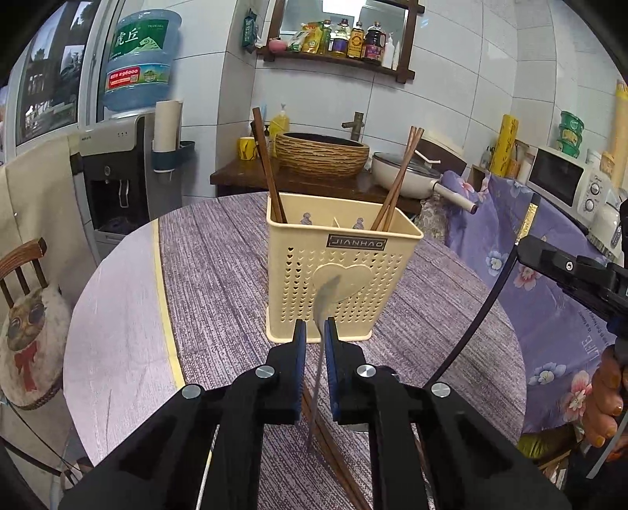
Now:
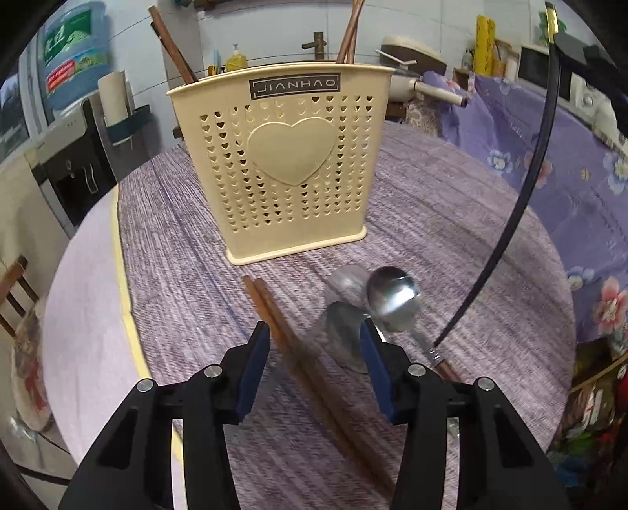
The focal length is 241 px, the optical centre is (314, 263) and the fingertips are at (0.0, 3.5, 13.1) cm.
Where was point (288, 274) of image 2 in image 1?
[312, 357]
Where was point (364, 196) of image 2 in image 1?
[377, 314]
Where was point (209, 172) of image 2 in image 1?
[280, 282]
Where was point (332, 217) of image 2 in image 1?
[351, 323]
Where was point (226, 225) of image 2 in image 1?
[277, 316]
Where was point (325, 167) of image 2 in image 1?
[357, 294]
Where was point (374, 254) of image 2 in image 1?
[374, 353]
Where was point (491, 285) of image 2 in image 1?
[456, 384]
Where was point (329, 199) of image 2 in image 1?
[353, 312]
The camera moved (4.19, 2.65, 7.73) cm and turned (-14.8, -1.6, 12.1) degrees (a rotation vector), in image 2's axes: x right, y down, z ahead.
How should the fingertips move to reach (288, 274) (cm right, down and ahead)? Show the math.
Match in image 1: (312, 357)
Lens distortion: small
Without the rotation = (312, 357) rotated by (14.8, 1.6, -12.1) degrees = (331, 289)
Parallax in x = 331 - 288 = 43 px
Pixels from centre = 331 - 314 = 17 px
Depth = (focal length * move right - pixels from centre * move ahead) / parallax = (241 * 4.19 - 17 * 7.73) / 43 = (1009.79 - 131.41) / 43 = 878.38 / 43 = 20.4 cm
Right of the camera = (x - centre x) * depth / focal length = (288 - 314) * 20.4 / 241 = -2.2 cm
Down from the camera = (y - centre y) * depth / focal length = (274 - 263) * 20.4 / 241 = 0.9 cm
Offset = (right, down, depth) - fingertips = (-2.2, 0.9, 20.4) - (0.0, 3.5, 13.1) = (-2.2, -2.6, 7.3) cm
Would the fingertips close on that exact spot? no
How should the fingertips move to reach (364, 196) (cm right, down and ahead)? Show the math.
Match in image 1: (377, 314)
Lens distortion: too large to triangulate
Depth by eye: about 19.1 cm
Right of the camera: about 4.1 cm
Down from the camera: about -5.5 cm
Offset = (right, down, depth) - fingertips = (4.1, -5.5, 19.1) - (0.0, 3.5, 13.1) = (4.1, -9.0, 6.0) cm
Would the fingertips close on that exact spot? no
